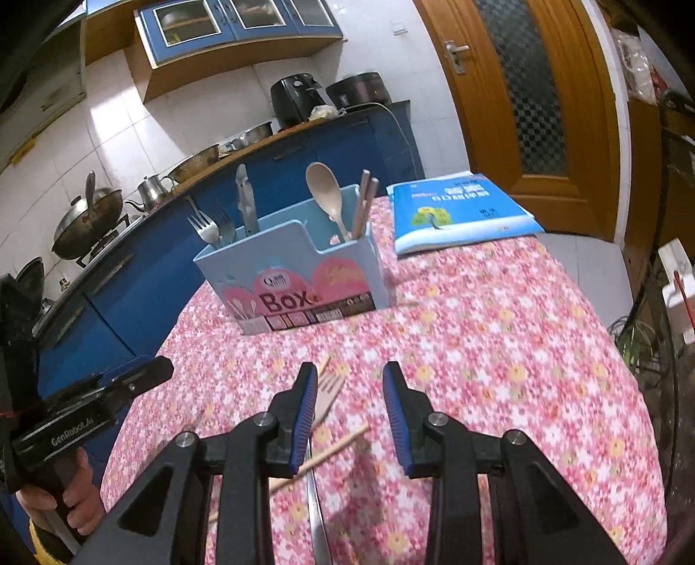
**Does the box have a width larger than 6.5 cm? Format: JSON**
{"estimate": true}

**From where the camera stands, is the blue booklet or the chopstick at <276, 483> closer? Format: JSON**
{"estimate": "chopstick"}

**I want to know how far the box is from the camera. In centimetres, please. No need to be exact. Format: JSON**
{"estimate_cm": 25}

